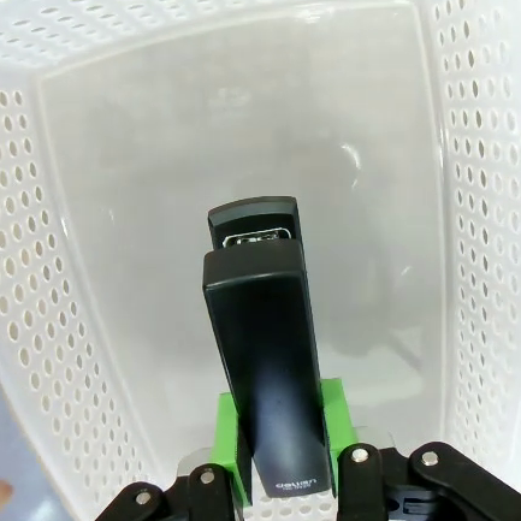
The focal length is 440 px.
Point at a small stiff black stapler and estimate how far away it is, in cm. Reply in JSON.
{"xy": [254, 273], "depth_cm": 10.7}
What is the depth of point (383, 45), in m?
0.17
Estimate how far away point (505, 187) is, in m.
0.14
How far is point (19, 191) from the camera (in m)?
0.17
